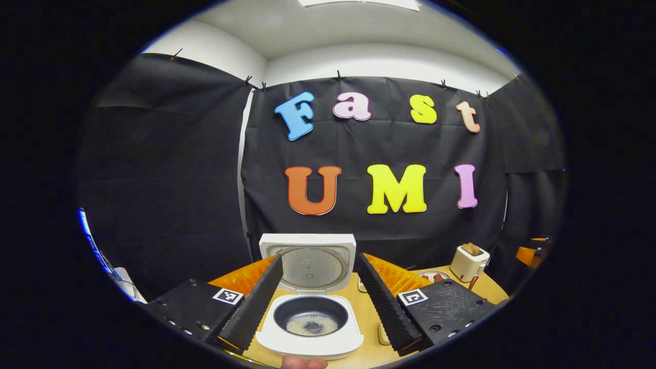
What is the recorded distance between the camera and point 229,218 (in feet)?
2.647

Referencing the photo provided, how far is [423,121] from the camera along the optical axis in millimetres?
764

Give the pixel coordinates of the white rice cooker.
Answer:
(312, 344)

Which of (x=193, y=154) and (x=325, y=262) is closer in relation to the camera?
(x=325, y=262)

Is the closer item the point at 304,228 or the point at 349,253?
the point at 349,253

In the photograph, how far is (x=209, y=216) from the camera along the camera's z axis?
2.245 ft

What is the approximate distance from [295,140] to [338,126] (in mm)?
262

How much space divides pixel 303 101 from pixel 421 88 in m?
0.800

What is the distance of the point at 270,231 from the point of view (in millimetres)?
894

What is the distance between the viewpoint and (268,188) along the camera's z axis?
2.957 feet

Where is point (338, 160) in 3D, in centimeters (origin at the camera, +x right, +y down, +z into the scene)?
(6.4, -15.3, 86.5)

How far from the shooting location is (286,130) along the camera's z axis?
0.916 metres

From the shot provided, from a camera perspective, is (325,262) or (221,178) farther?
(221,178)

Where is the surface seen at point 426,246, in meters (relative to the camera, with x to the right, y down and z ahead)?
(0.555, 0.383, 0.726)

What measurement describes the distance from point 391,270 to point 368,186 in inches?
29.55

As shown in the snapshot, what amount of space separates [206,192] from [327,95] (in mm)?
949

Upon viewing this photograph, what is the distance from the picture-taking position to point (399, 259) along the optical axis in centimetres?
76.2

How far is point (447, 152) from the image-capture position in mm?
737
